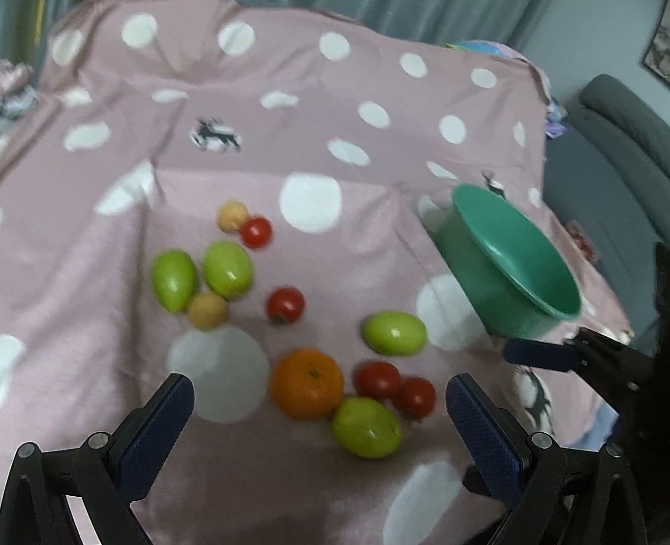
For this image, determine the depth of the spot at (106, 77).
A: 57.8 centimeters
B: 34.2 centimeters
B

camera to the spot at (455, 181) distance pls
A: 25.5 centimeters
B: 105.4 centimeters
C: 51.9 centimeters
C

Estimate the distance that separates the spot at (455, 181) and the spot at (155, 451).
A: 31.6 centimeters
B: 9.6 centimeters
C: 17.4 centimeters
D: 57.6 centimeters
D

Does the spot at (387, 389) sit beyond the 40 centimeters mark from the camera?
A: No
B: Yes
A

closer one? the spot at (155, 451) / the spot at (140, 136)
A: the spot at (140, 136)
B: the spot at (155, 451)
B

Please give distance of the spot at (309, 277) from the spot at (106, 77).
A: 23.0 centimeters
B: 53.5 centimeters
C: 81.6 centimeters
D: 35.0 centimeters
B

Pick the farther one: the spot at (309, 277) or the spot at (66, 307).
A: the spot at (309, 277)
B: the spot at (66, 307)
A

